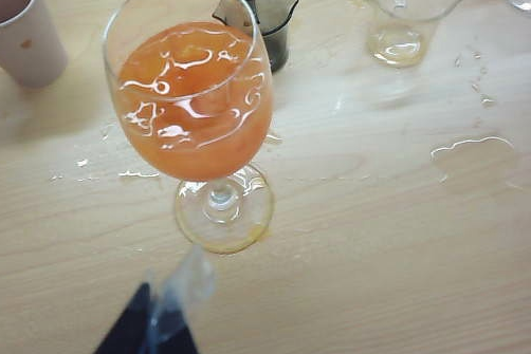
The width across the orange juice works out to 7.3 centimetres.
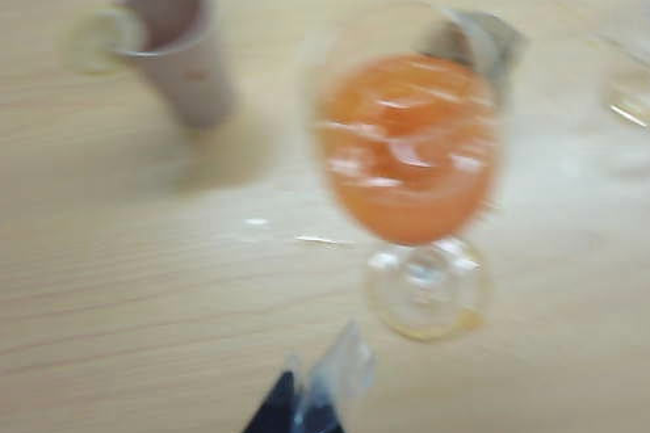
The width across the lemon slice at 112,32 works out to 3.7 centimetres.
